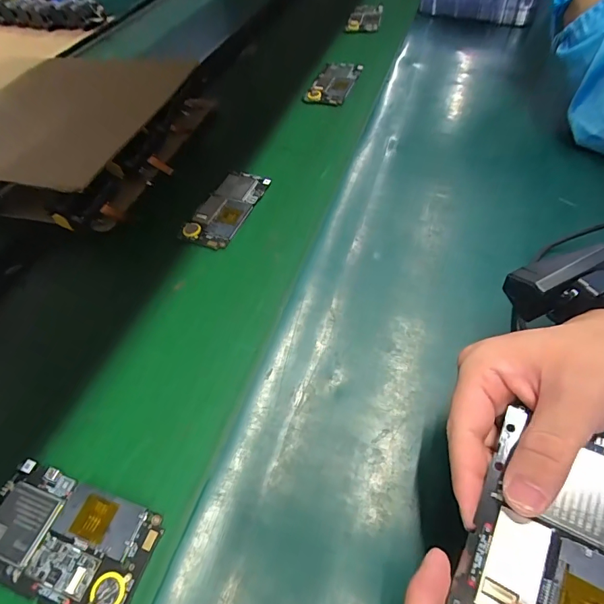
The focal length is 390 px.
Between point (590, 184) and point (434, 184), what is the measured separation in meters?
0.172

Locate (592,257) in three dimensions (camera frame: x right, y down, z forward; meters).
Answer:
(0.196, -0.030, 0.260)

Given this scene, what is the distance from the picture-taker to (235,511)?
0.836ft

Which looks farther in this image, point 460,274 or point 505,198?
point 505,198

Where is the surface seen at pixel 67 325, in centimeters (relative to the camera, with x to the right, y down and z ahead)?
(-38.5, 3.8, 63.2)

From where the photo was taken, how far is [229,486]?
0.863ft

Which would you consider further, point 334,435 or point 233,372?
point 233,372

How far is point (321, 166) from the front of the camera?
19.70 inches

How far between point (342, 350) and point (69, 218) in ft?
1.083

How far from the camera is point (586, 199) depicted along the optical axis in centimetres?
42.8

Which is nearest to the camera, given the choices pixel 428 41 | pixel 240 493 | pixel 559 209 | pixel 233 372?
pixel 240 493

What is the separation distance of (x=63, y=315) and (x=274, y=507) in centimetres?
54.4

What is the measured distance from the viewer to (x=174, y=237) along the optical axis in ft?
1.412

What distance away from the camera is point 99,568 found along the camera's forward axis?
244mm

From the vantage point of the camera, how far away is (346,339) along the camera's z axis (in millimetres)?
334

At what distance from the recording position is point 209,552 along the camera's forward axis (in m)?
0.241

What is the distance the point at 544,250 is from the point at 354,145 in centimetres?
26.0

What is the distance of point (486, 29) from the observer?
70.3cm

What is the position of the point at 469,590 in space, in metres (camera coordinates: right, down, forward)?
(0.077, 0.133, 0.177)

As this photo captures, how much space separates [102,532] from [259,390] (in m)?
0.137

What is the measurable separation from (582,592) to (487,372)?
10.0 cm

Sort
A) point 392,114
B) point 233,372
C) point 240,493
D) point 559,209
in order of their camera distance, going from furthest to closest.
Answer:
point 392,114
point 559,209
point 233,372
point 240,493

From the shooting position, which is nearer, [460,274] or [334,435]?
[334,435]
